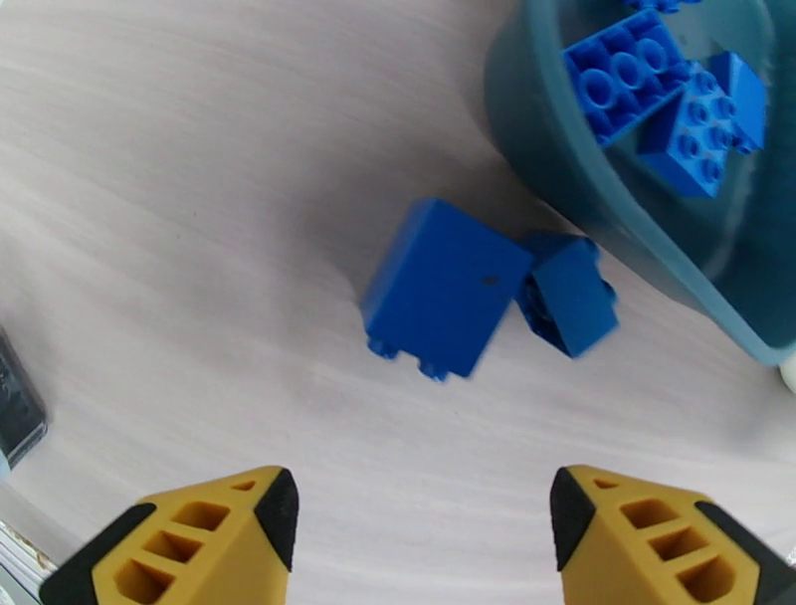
Up or down: which image direction moves the gripper toward the dark teal-blue plastic tub near (719, 255)?
=> up
Horizontally in the frame, is the small blue plastic lego brick near (628, 70) to the right or left of the hand?
=> right
The dark teal-blue plastic tub near (719, 255) to the right of fingertips? (Y/N)
=> Y.
Determine whether the small blue plastic lego brick near (628, 70) is down or up from the dark teal-blue plastic tub near (719, 255) in the image.
=> up
